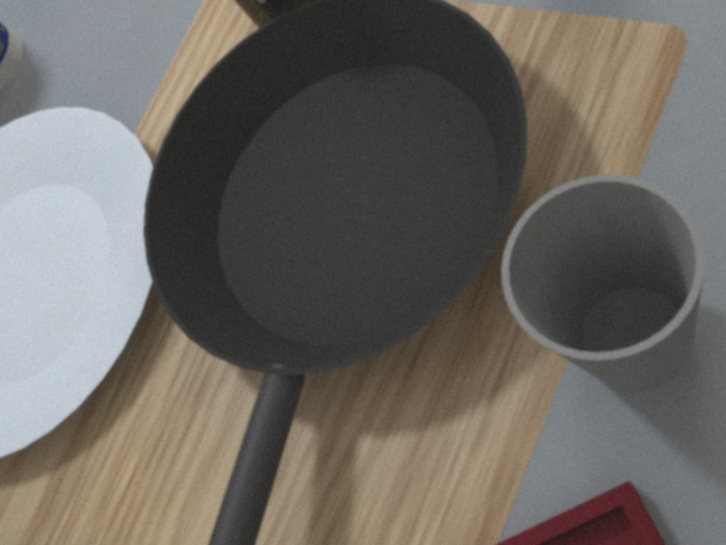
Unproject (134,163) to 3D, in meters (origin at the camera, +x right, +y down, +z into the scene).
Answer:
(-0.157, -0.075, 0.571)

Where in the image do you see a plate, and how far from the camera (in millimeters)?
(14, 286), 598 millimeters

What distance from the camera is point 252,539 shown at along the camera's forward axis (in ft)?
1.316

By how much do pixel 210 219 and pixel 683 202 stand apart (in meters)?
0.285

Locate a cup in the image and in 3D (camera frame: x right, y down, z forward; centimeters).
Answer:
(608, 279), at (11.9, 0.3, 40.6)

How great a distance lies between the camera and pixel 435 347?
0.451m

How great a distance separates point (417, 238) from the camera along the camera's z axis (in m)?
0.474

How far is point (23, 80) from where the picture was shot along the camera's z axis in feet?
2.257

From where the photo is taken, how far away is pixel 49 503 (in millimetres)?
522

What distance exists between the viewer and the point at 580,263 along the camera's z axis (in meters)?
0.387

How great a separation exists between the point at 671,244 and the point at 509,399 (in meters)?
0.120

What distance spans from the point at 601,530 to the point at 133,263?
329mm

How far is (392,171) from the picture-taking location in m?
0.498

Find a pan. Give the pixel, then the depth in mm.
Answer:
(327, 208), 508 mm

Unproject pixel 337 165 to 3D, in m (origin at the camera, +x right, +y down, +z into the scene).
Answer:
(-0.016, -0.066, 0.516)

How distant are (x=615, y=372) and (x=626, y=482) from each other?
2.51 inches

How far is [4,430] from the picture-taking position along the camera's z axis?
0.538m
